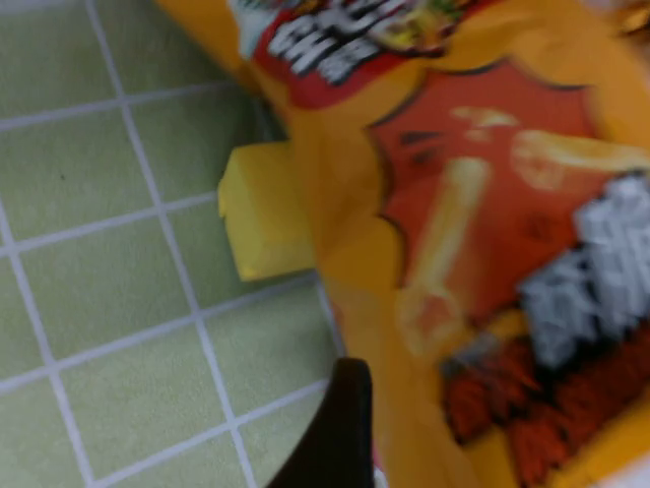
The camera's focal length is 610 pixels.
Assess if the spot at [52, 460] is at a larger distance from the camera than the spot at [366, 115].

yes

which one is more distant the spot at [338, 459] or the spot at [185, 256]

The spot at [185, 256], by depth.

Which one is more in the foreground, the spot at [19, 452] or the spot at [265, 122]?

The nearer one is the spot at [19, 452].

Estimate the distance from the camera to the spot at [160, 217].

It's about 23.3 centimetres away.

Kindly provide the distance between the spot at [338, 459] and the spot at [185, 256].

~16.7 centimetres

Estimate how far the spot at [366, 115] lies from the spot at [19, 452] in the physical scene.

Somewhere around 15.4 centimetres.

